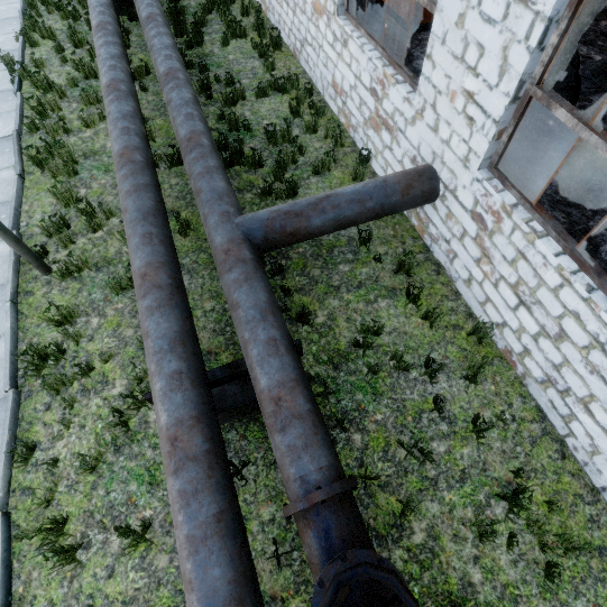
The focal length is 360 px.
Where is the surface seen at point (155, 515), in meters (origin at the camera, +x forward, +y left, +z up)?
(4.25, 1.72, -2.47)

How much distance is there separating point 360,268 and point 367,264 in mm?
150

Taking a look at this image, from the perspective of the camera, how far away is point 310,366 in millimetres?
5093

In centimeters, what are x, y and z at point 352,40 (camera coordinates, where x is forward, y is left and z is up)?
(634, -89, 464)

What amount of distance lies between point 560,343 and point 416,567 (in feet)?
9.77

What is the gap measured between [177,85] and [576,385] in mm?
7585

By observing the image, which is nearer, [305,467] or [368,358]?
[305,467]

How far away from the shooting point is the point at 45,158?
6.91 metres

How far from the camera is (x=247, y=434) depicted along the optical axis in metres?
4.66

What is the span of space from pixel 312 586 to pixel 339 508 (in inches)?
58.3

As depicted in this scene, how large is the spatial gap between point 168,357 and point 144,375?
1442 mm

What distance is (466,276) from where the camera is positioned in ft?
17.5

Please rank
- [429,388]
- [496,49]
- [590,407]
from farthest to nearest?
[429,388] > [590,407] > [496,49]

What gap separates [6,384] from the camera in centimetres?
498

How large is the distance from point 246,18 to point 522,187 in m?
10.3

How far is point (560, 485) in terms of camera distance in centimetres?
421

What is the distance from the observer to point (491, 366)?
4.99 meters

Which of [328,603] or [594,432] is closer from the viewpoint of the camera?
[328,603]

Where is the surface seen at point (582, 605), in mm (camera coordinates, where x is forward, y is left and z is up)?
(3645, -2944, -3175)

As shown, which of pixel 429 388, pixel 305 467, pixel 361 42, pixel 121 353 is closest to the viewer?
pixel 305 467

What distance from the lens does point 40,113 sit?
8125mm

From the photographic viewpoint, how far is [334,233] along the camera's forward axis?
632 centimetres

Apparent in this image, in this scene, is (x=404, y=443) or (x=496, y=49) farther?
(x=404, y=443)
